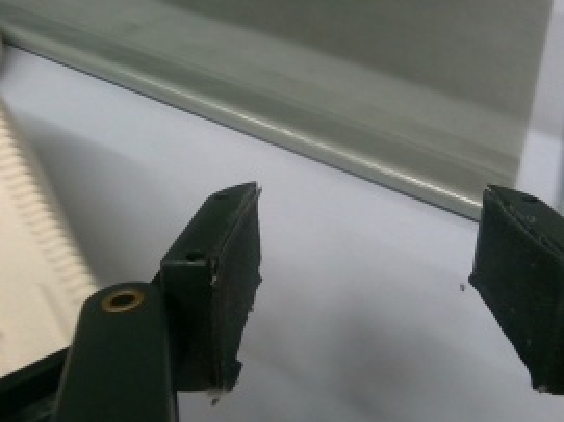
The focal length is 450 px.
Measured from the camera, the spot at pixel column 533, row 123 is 217 millimeters away.
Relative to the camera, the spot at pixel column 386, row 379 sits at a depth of 144 millimeters.
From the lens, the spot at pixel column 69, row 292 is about 97 millimeters away.
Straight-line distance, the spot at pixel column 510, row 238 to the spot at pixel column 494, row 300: 15 millimeters.
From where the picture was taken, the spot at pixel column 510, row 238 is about 83 millimeters away.
